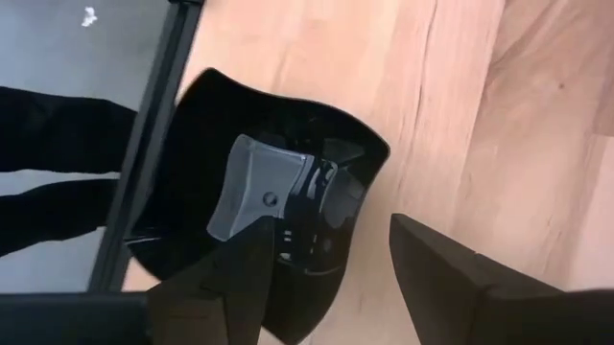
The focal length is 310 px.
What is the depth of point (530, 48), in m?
0.139
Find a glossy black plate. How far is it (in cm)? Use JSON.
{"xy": [278, 192], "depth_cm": 14.9}
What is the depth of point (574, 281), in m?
0.128
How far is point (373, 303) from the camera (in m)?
0.141
